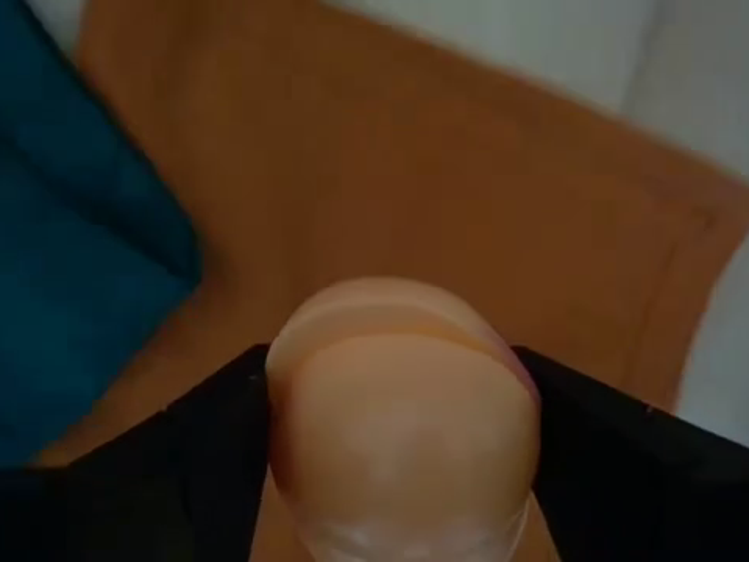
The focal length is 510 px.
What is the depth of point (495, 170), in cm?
16.6
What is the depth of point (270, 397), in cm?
9.2
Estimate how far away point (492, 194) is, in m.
0.168
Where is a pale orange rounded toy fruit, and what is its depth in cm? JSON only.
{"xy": [401, 416], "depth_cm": 7.8}
